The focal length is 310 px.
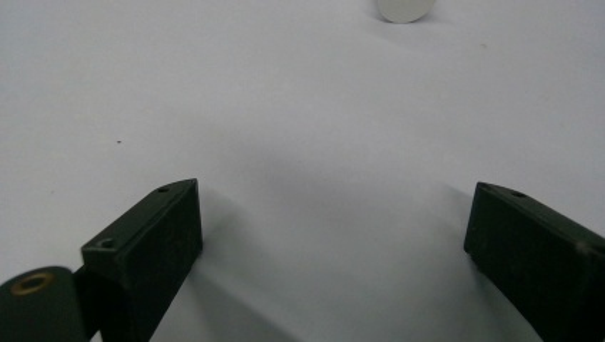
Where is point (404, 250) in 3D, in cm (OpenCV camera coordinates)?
(3.3, 2.5, 9.9)

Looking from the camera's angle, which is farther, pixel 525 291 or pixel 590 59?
pixel 590 59

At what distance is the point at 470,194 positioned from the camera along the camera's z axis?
0.354 ft

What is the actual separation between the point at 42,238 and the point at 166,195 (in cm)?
6.1

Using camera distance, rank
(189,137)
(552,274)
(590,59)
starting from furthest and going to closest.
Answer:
(590,59) > (189,137) > (552,274)

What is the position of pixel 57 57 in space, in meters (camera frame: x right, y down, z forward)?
(-0.111, -0.051, 0.140)

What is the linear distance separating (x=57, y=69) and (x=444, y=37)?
17.7 centimetres

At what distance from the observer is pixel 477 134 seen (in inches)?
4.71

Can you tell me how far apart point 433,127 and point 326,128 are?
0.138ft

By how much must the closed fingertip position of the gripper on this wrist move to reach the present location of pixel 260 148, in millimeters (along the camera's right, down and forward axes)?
(-24, -15, 4)

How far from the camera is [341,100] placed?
12.7 centimetres

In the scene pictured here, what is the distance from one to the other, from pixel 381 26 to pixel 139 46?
115 millimetres

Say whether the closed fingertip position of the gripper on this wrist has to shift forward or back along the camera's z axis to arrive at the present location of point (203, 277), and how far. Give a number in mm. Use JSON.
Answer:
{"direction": "back", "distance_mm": 17}

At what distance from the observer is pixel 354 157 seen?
0.377ft

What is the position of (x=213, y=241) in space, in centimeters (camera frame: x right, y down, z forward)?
(-2.9, 2.3, 10.0)

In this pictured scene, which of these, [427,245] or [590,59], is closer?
[427,245]

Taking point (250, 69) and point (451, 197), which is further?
point (250, 69)

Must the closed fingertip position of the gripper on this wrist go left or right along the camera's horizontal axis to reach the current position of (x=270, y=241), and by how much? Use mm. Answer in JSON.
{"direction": "left", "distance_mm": 19}

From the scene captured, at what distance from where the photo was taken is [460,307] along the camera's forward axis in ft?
0.299

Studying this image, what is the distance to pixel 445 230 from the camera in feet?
0.334

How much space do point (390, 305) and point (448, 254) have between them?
26mm

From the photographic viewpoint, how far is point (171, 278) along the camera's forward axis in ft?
0.229

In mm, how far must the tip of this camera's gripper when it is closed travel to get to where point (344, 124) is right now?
28

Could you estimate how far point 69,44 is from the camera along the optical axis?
0.472 ft

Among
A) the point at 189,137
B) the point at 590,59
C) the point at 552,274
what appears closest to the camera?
the point at 552,274

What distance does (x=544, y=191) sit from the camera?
108mm

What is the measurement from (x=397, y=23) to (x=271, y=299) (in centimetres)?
13.6
